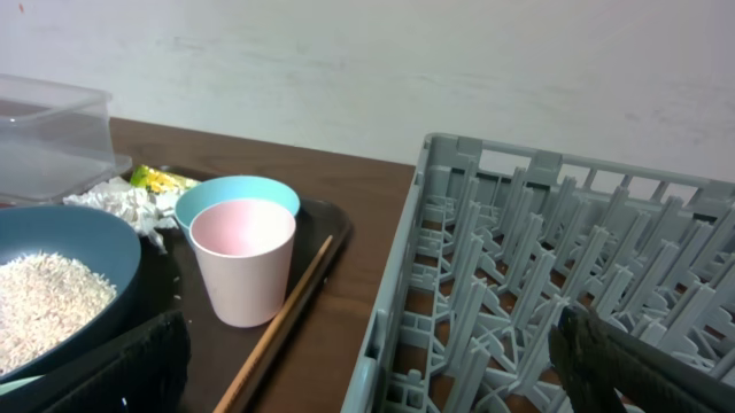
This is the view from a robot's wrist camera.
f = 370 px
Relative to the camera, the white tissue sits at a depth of 0.37 m.
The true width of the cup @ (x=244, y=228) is 0.06 m.
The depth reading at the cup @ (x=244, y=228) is 0.31 m.
